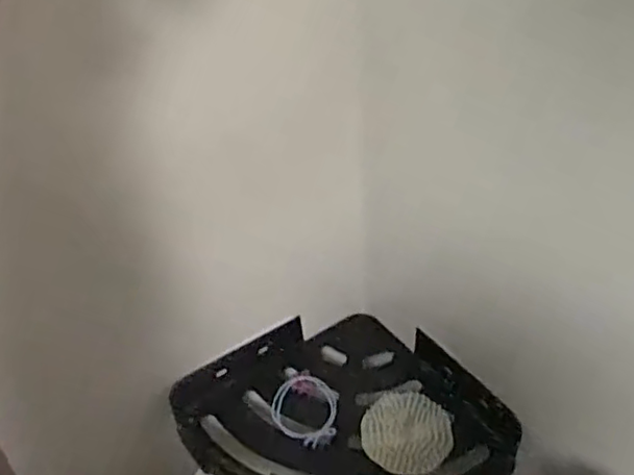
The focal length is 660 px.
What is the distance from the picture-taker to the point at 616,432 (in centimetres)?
43.6

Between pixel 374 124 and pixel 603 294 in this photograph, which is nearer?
pixel 603 294

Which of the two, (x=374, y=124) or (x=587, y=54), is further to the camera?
(x=374, y=124)

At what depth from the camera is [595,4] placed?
352 millimetres

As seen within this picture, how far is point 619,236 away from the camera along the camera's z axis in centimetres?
37.8

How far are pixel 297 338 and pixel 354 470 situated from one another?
0.14 metres

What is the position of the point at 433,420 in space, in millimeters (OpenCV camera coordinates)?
(100, 157, 564)

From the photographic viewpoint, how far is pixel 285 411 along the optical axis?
57.7cm

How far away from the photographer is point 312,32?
48.5cm

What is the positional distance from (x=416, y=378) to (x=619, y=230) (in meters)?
0.27

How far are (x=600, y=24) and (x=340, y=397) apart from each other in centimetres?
36.9

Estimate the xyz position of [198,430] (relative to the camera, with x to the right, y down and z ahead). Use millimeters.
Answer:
(-101, 167, 571)

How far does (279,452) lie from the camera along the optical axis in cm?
55.2

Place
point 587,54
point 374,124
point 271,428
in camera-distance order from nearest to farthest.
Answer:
1. point 587,54
2. point 374,124
3. point 271,428

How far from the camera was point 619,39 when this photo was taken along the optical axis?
0.35 meters

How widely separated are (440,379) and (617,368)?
197 mm

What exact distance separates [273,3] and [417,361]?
33.4 centimetres

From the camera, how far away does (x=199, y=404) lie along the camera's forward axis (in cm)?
58.2

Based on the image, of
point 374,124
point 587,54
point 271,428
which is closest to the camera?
point 587,54

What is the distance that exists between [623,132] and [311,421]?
1.135 feet

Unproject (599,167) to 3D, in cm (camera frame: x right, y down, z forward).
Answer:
(16.2, -4.0, 37.9)

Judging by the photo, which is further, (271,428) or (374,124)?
(271,428)

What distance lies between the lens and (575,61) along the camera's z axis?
374 millimetres
